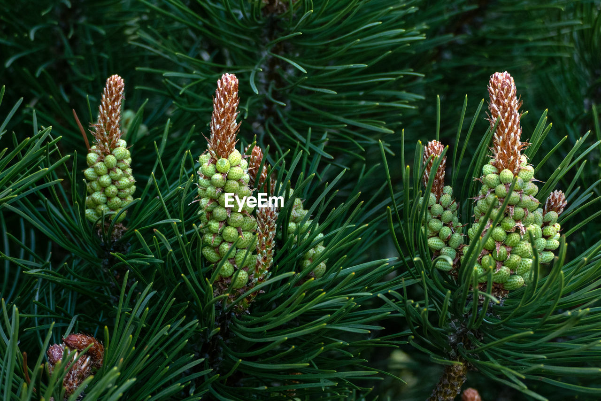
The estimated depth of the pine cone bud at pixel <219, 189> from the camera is 0.271 m.
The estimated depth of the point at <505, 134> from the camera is 0.270 m.
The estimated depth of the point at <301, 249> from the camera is 0.295 m.
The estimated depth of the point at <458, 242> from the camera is 0.282 m.
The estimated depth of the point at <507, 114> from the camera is 0.268 m.
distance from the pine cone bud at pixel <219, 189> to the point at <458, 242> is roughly 0.085 m
